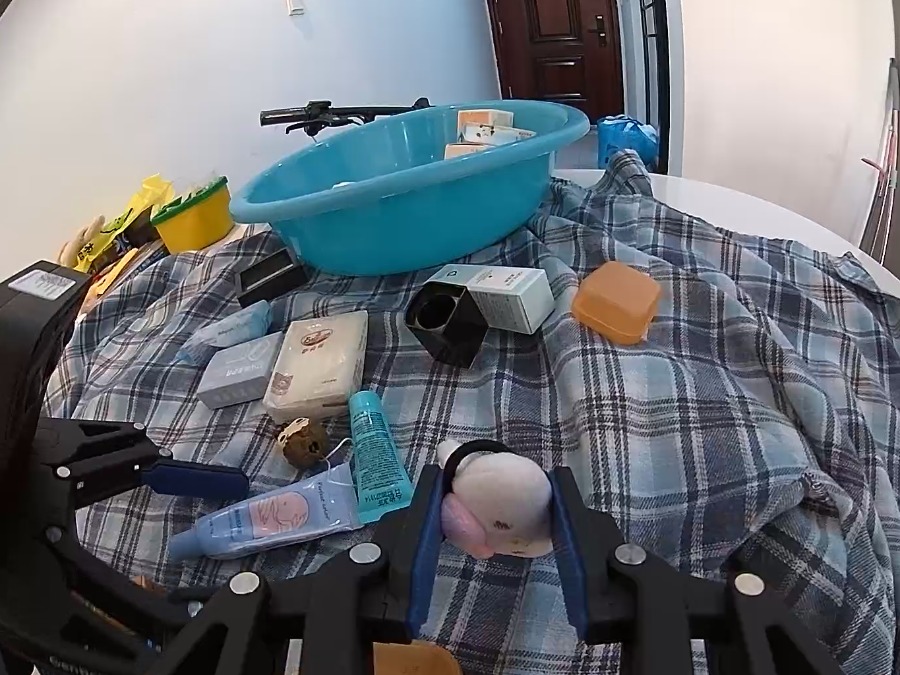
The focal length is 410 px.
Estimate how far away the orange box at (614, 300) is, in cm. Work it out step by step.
Real span ≈ 4.3 cm
Edge pixels: (579, 283), (653, 320)
Span in the image = √((653 − 579)² + (320 − 283)²) = 83 px
Distance from the camera = focal length × real span ÷ span in the image = 410 × 4.3 ÷ 83 = 21.2 cm
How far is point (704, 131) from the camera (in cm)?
111.6
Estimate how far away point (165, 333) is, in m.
0.28
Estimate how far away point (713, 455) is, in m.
0.14
